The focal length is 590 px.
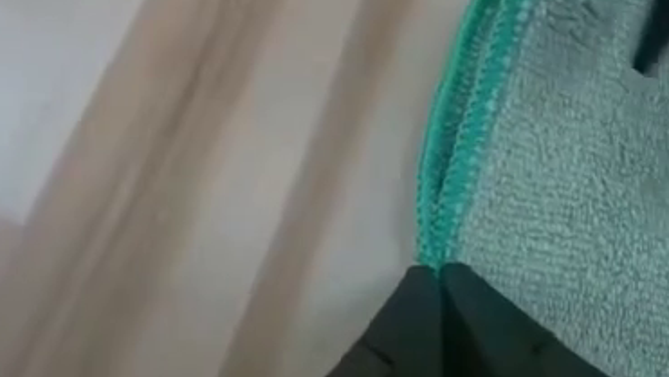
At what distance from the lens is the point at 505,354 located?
0.228 feet

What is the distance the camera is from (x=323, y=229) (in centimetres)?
11.0

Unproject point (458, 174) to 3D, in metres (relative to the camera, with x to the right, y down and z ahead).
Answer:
(0.024, -0.003, 0.114)

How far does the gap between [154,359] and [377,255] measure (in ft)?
0.140

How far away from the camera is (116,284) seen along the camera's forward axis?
0.104 meters

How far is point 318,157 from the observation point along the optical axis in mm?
114

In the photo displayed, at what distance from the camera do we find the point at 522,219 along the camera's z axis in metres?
0.113

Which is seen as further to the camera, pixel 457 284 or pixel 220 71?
pixel 220 71

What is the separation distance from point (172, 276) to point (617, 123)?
0.310 feet

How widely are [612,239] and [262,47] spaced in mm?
80

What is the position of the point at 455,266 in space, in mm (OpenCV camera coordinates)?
(22, 14, 104)

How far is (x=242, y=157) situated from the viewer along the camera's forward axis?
0.369ft

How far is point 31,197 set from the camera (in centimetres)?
10.7

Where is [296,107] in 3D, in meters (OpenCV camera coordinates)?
(-0.007, -0.016, 0.116)

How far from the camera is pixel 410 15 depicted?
12.5 centimetres

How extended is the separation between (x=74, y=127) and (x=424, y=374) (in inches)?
3.19

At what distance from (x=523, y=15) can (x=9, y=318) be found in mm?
114

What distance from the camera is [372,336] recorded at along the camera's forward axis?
75mm

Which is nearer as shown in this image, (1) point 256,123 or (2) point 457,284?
(2) point 457,284

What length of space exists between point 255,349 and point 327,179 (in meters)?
0.034
